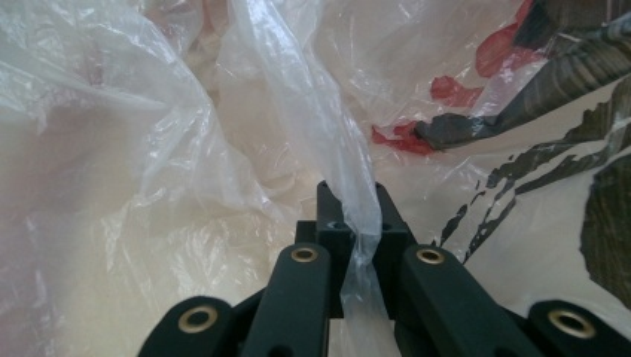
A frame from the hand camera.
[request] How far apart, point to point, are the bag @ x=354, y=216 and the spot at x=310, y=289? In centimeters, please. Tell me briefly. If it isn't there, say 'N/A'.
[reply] About 2.8 cm apart.
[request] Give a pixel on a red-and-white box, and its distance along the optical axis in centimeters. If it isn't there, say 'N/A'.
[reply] N/A
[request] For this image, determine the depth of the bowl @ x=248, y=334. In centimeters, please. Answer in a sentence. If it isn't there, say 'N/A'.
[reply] N/A
